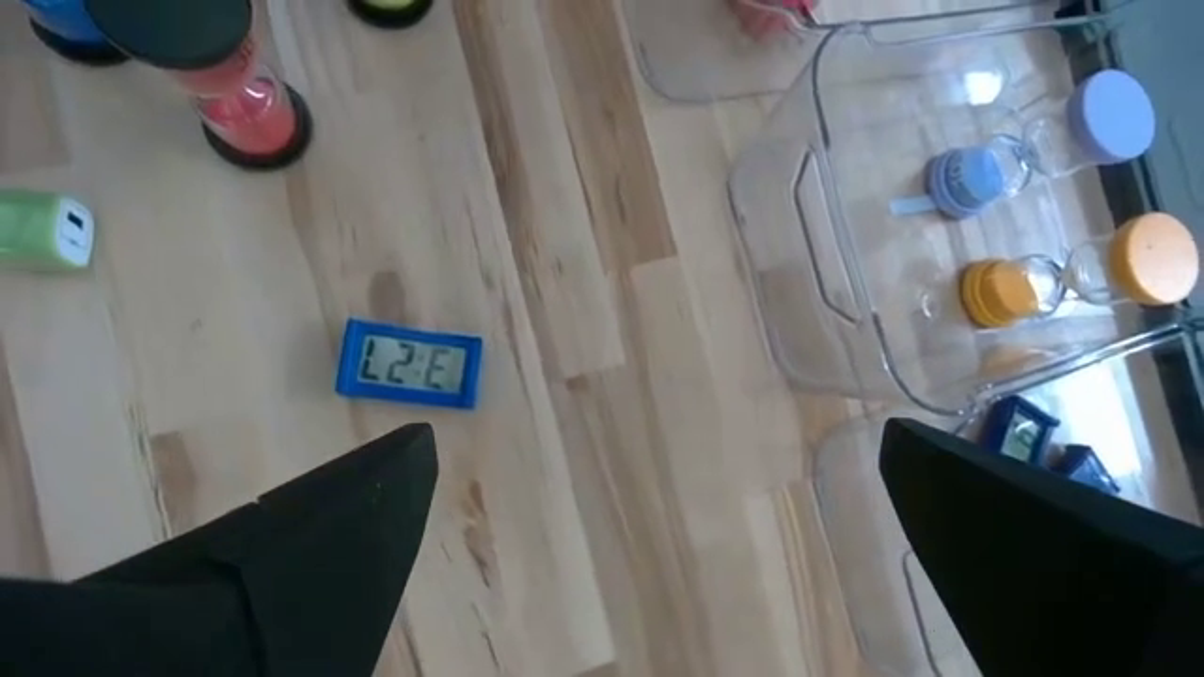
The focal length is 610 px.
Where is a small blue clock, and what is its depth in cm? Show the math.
Location: (403, 365)
Opposite edges: (341, 356), (477, 377)
Apparent size = √((477 - 341)² + (377 - 356)²) = 138 px
Actual size ≈ 6.1 cm
Depth = focal length × actual size / apparent size = 610 × 6.1 / 138 = 27.0 cm
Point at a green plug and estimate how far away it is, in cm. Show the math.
Location: (47, 226)
Opposite edges: (47, 192), (47, 269)
Apparent size = 269 - 192 = 77 px
Actual size ≈ 3.1 cm
Depth = focal length × actual size / apparent size = 610 × 3.1 / 77 = 24.6 cm
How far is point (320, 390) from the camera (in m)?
0.285
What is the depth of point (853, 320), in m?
0.253
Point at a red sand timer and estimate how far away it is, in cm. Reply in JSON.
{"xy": [190, 36], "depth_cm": 19.6}
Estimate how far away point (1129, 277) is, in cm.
28.2
